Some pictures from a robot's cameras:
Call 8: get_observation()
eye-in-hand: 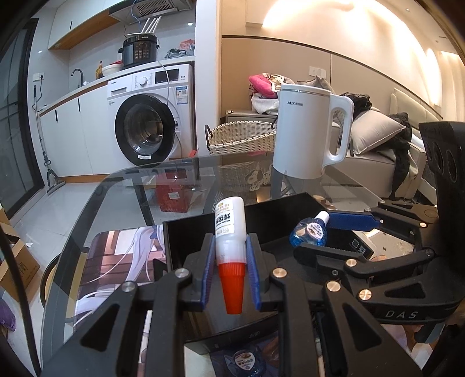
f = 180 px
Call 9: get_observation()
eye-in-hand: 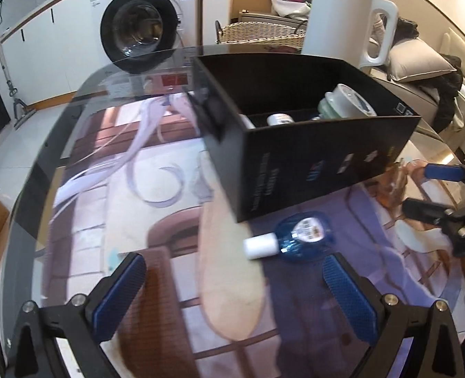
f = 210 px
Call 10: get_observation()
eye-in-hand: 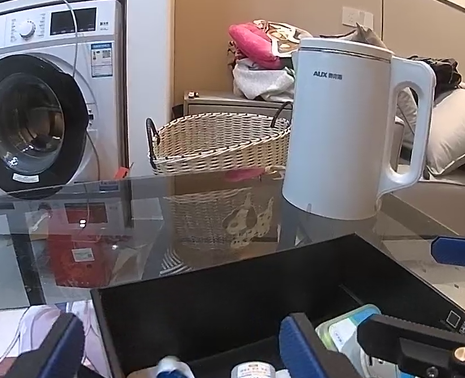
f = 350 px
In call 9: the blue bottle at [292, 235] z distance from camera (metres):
0.120
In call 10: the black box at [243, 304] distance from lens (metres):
0.200
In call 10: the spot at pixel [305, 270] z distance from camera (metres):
0.214
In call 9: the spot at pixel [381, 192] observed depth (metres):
0.155
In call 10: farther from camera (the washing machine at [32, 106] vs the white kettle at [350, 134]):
washing machine
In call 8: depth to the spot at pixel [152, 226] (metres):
0.267
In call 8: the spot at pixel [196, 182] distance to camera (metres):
0.416
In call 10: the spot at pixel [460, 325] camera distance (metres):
0.152
